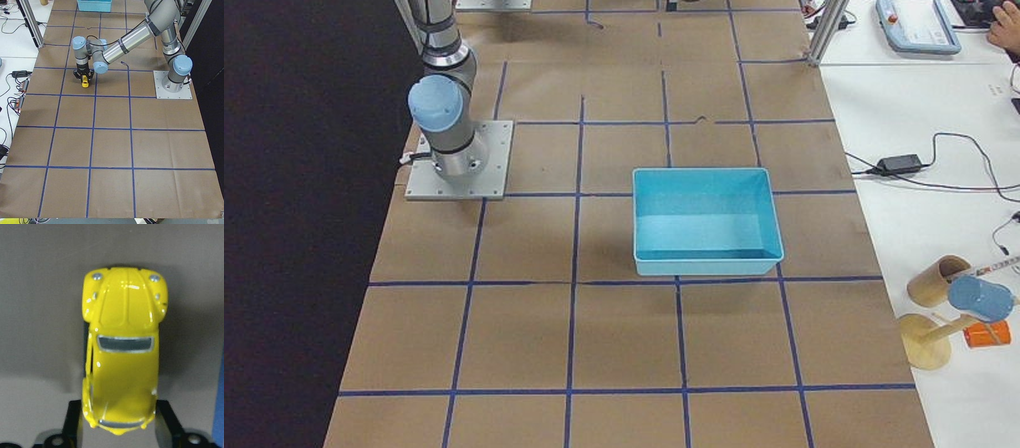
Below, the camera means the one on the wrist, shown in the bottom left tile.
Give me a length estimate for the yellow beetle car at 122,346. Use cm. Format: JSON
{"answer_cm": 9.1}
Let me know the depth of the yellow beetle car at 122,346. Use cm. Format: JSON
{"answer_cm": 13.6}
The yellow beetle car at 122,346 width? Use cm. Format: JSON
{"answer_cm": 3.9}
